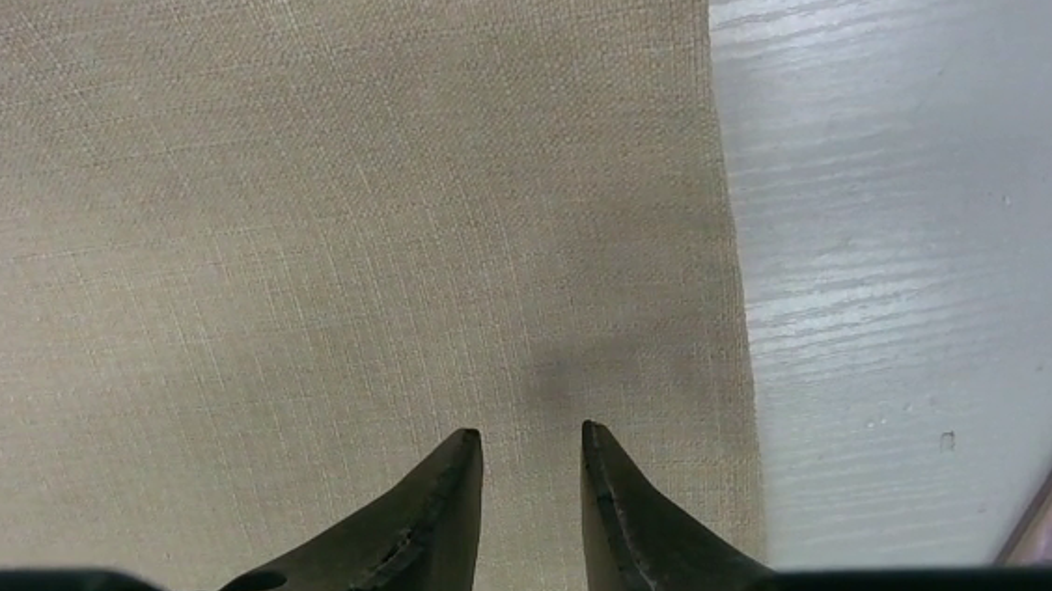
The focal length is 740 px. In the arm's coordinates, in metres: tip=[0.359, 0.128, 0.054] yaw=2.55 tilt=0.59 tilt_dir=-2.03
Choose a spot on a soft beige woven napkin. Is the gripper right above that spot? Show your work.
Soft beige woven napkin: at (338, 183)
Where the gripper would land: (543, 398)
Error right in the image ≈ -0.043 m
Error up in the image ≈ 0.050 m
Image right, in the arm's axes = (cos(yaw), sin(yaw)) = (cos(2.55), sin(2.55)) = (-0.830, 0.558)
Image up, in the arm's axes = (-sin(yaw), cos(yaw)) = (-0.558, -0.830)
Move = error right · image right + error up · image up = -0.043 · (-0.830, 0.558) + 0.050 · (-0.558, -0.830) = (0.008, -0.065) m
New position = tip + move = (0.359, 0.128) + (0.008, -0.065) = (0.367, 0.063) m
Length of the move = √(0.008² + (-0.065)²) = 0.065 m
Lined up (within 0.02 m)? 0.065 ≥ 0.02, so no
